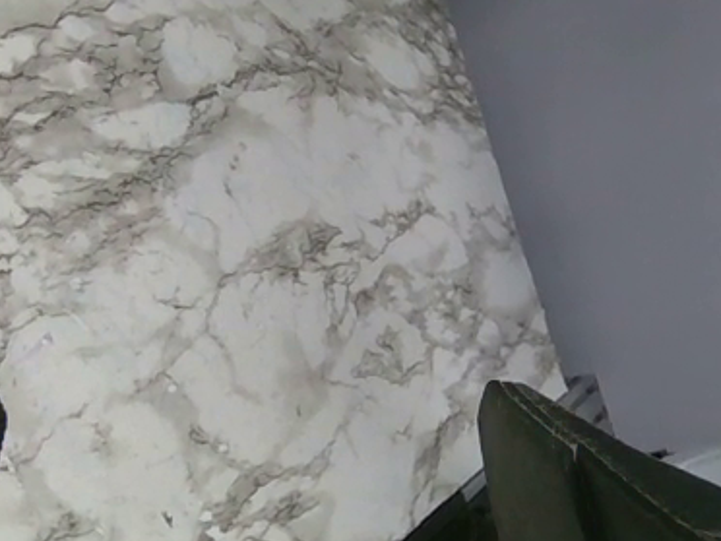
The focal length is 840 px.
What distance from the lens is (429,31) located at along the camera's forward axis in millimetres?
784

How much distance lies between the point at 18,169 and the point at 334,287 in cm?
23.9

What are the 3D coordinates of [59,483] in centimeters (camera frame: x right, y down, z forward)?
(-13.3, 9.4, 35.6)

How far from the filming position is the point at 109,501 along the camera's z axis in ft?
1.23

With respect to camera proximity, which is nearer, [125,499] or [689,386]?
[125,499]

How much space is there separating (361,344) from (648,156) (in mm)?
385

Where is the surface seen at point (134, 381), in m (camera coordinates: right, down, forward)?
(-0.112, 0.054, 0.404)

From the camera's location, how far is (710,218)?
0.79 metres

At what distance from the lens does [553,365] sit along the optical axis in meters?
0.82

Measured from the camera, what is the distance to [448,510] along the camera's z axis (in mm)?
607

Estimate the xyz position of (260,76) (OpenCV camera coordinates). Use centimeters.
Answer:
(-6.7, -12.7, 55.2)

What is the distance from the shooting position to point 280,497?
470 millimetres

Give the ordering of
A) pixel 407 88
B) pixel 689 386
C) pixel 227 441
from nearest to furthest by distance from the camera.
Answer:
pixel 227 441 → pixel 407 88 → pixel 689 386

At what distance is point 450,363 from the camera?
666 millimetres

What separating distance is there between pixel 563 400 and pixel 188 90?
501mm

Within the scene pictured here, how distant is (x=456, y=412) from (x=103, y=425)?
33.5 centimetres

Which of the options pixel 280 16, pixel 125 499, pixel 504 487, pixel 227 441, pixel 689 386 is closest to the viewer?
pixel 504 487

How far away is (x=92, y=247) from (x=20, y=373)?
7.7 cm

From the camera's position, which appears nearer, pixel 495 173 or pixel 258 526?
pixel 258 526

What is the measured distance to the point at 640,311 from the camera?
0.84 meters

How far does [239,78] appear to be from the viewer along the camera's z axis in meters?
0.53

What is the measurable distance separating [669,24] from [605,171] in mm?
140

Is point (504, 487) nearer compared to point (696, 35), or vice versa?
point (504, 487)
